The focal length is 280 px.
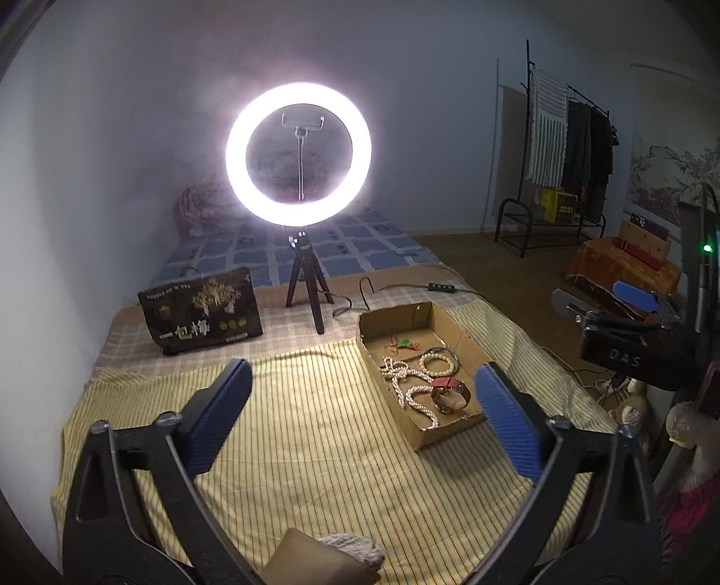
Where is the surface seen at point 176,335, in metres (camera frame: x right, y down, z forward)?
(-0.361, 0.101, 0.449)

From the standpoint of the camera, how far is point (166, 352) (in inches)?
18.14

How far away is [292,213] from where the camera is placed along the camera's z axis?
482 millimetres

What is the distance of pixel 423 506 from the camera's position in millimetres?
251

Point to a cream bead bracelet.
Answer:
[438,362]

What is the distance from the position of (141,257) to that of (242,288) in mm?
558

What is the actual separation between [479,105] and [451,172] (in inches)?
24.39

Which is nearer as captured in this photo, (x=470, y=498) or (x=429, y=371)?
(x=470, y=498)

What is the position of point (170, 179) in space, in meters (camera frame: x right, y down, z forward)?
(-0.840, -0.463, 0.953)

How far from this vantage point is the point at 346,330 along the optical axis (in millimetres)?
561

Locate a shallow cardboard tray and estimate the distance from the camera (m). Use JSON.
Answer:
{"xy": [463, 337], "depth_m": 0.461}

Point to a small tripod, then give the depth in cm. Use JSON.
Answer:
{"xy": [303, 258], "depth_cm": 53.7}

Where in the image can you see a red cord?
(405,344)

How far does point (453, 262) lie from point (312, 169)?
141.7cm

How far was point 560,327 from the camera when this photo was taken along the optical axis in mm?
1060

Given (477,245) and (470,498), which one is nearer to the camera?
(470,498)

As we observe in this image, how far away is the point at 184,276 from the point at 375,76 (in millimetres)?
1601

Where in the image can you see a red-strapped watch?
[450, 391]

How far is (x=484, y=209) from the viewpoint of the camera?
2.15 meters

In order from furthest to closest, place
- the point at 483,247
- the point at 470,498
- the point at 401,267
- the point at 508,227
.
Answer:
the point at 508,227 > the point at 483,247 > the point at 401,267 > the point at 470,498

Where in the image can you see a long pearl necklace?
[400, 388]

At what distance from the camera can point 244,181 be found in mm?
416

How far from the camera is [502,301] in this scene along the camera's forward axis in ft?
4.21
